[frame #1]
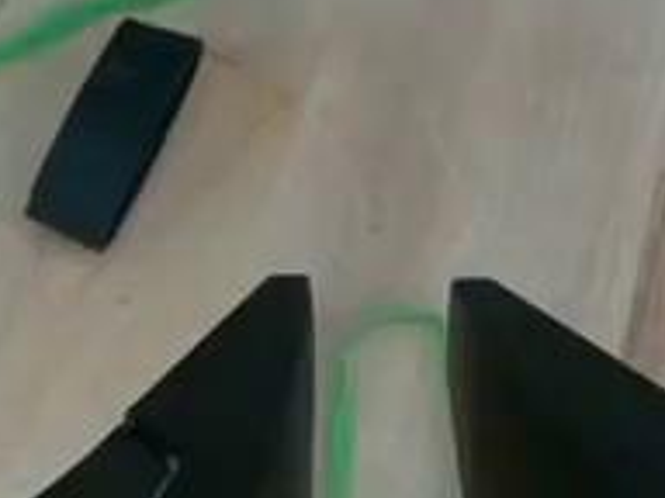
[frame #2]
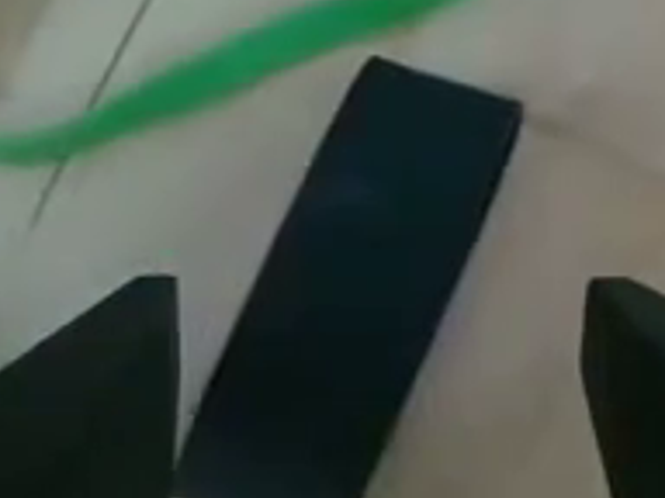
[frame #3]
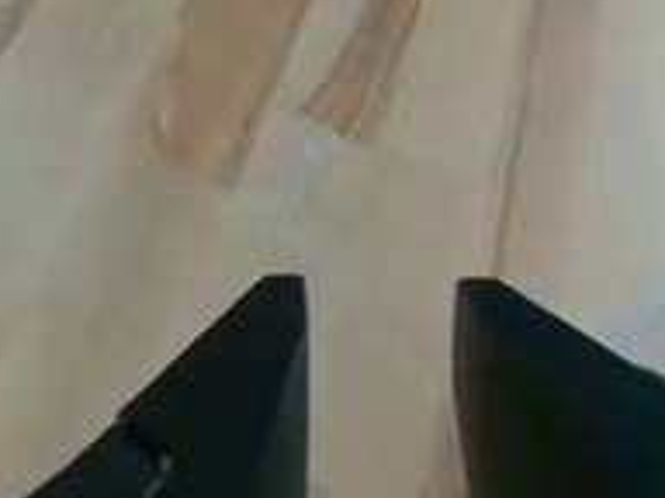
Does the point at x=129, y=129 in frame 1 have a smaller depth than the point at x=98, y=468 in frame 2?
No
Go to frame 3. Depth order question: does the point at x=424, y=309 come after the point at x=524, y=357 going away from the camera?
Yes
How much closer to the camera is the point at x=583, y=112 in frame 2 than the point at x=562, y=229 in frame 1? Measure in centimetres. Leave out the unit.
13.2
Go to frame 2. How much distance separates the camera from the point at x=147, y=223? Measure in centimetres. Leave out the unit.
13.7
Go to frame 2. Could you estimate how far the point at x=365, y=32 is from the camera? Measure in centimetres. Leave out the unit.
14.2
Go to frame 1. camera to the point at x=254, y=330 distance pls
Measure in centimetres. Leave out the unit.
9.3
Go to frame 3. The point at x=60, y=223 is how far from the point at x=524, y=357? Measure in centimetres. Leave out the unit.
26.5
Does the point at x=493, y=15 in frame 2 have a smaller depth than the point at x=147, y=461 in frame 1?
No
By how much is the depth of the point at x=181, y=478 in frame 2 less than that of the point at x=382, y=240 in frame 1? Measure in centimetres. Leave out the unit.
14.6
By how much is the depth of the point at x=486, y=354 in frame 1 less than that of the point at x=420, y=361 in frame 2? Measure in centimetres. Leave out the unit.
2.7
